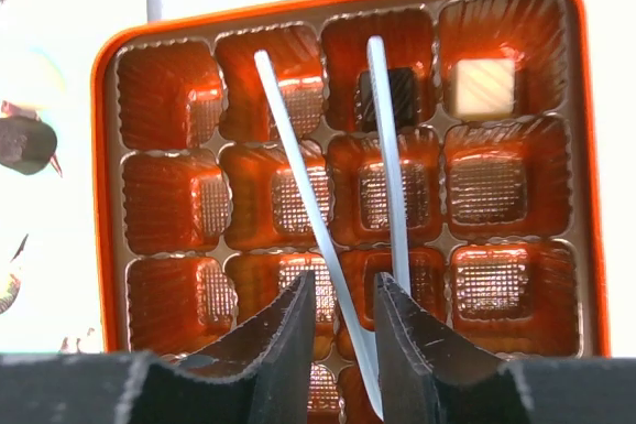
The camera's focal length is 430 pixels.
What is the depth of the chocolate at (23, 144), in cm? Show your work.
Physical size ≈ 3.0 cm
Endpoints: (23, 116), (23, 173)
Apparent size = 173 − 116 = 57 px
Distance from the camera = focal length × physical size ÷ apparent size = 430 × 3.0 ÷ 57 = 22.6 cm
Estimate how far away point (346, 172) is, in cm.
18.2
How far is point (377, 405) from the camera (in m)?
0.16
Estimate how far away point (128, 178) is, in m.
0.17
